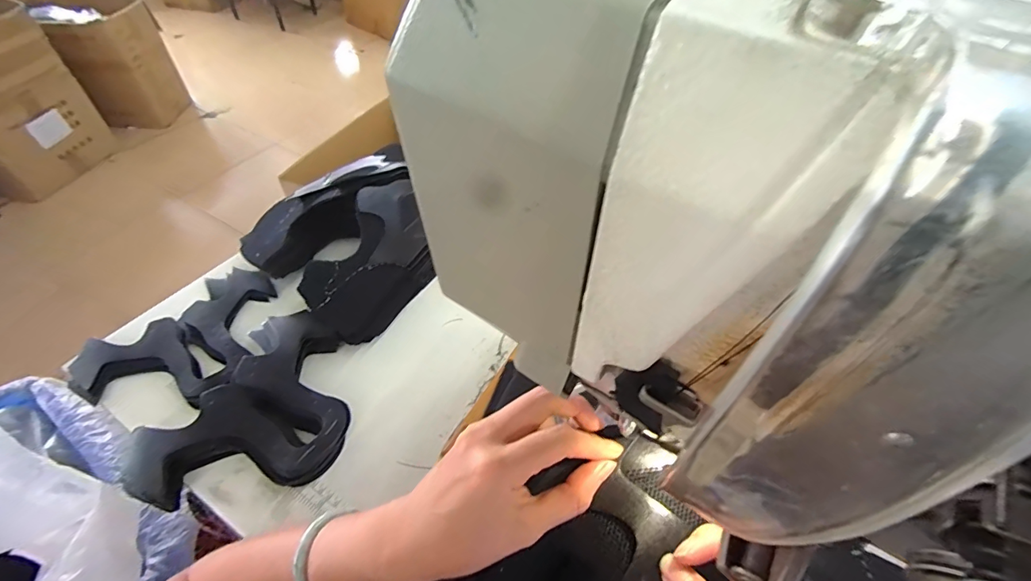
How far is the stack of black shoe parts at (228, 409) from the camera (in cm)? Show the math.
Endpoints: (143, 501), (337, 334)
Actual span ≈ 26.4 cm
Span in the image = sqrt((337 - 143)^2 + (501 - 334)^2) = 256 px
Focal length ≈ 440 px
Distance from the camera = focal length * actual span / span in the image = 440 * 26.4 / 256 = 45.4 cm
